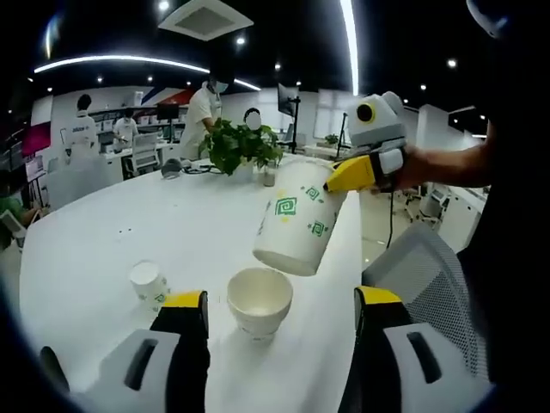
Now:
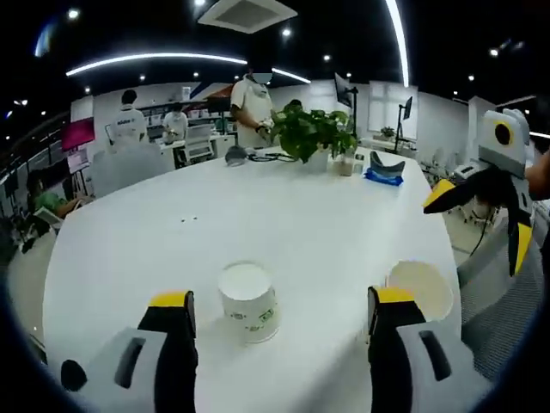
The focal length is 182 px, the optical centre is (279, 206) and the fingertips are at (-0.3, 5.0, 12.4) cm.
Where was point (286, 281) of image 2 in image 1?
[193, 282]
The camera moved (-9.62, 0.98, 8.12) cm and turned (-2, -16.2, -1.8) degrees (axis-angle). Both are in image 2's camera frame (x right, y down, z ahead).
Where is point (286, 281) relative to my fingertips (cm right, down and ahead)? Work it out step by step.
In image 1: (193, 282)
Lens distortion: too large to triangulate
Depth ≈ 26.3 cm
Right of the camera ≈ 1.1 cm
Down from the camera ≈ 11.6 cm
Offset = (right, down, depth) - fingertips = (1.1, 11.6, 26.3) - (-0.3, 5.0, 12.4) = (1.4, 6.6, 13.9) cm
Between the fingers? no
